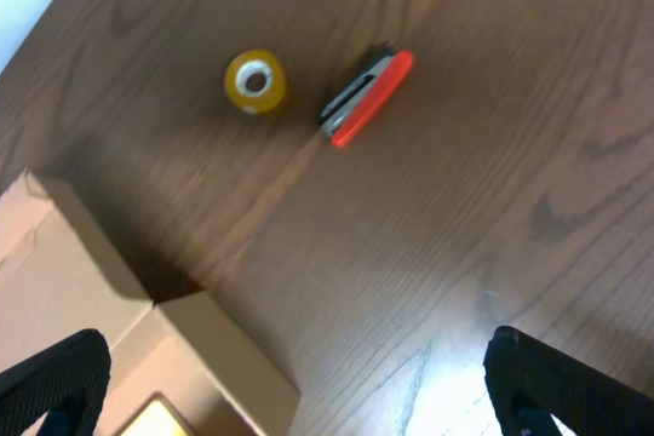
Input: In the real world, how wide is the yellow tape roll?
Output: 5.6 cm.
